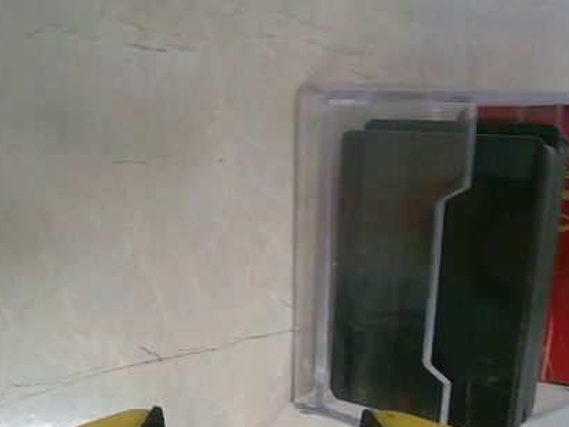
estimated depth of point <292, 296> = 17.2cm
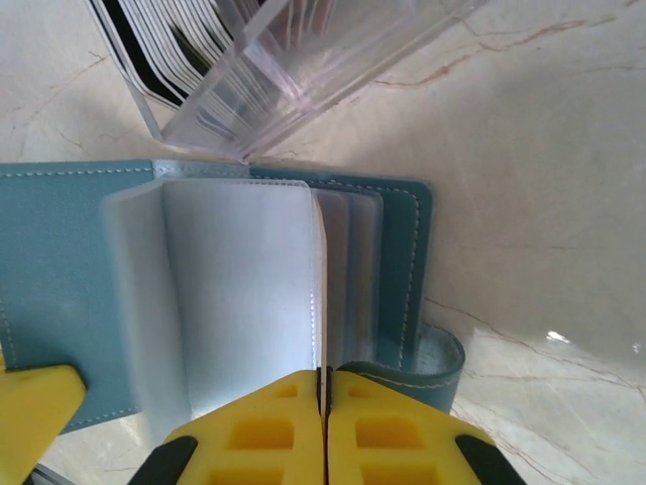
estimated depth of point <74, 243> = 13.9cm
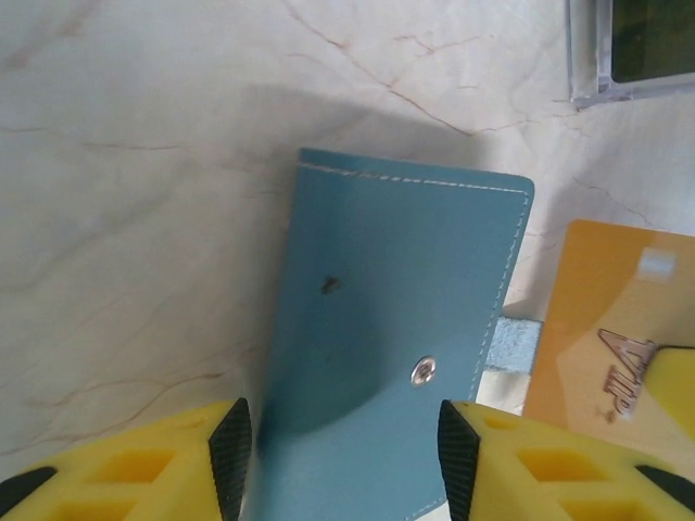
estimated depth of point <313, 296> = 8.1cm
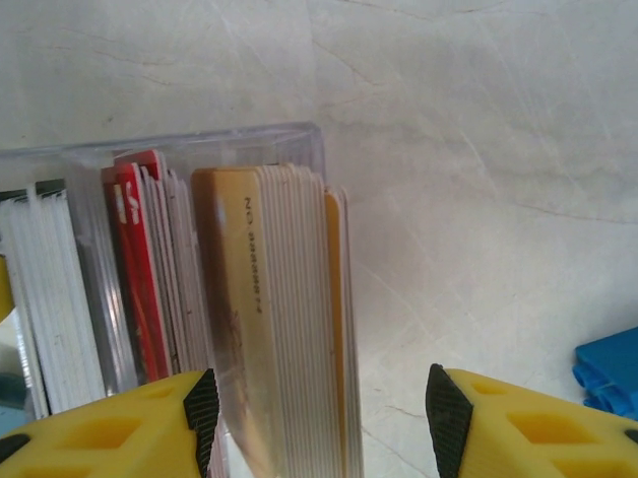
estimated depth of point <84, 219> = 10.2cm
